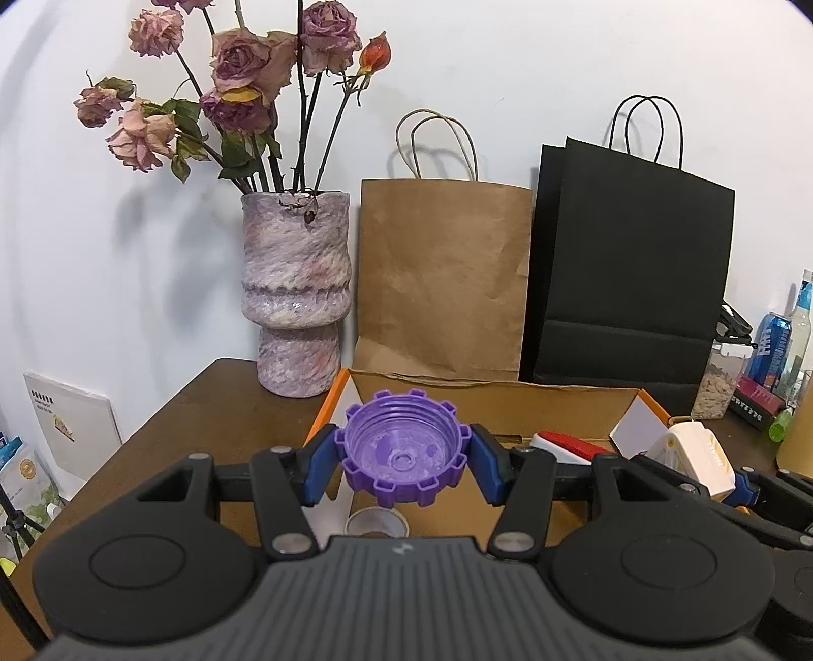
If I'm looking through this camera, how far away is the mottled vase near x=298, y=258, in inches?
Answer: 14.6in.
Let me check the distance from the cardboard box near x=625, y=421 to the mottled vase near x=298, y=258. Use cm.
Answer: 39.6cm.
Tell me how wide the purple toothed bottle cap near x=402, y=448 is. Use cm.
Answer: 4.7cm.
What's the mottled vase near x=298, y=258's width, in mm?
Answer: 122mm.
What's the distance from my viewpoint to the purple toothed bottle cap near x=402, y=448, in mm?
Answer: 147mm.
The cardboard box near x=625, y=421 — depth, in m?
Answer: 0.366m.
